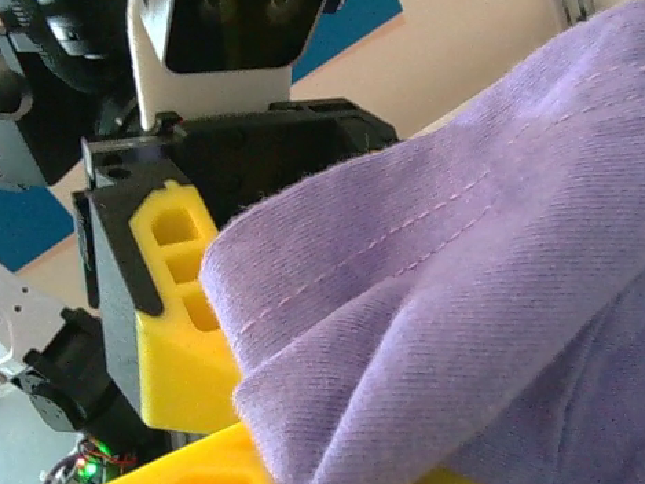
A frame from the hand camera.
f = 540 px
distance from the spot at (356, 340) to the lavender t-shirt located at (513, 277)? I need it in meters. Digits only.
0.020
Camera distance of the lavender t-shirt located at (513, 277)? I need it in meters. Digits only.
0.065
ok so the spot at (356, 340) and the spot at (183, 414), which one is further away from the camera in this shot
spot at (183, 414)
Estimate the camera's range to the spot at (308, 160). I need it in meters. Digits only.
0.180
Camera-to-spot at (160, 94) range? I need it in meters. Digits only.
0.165
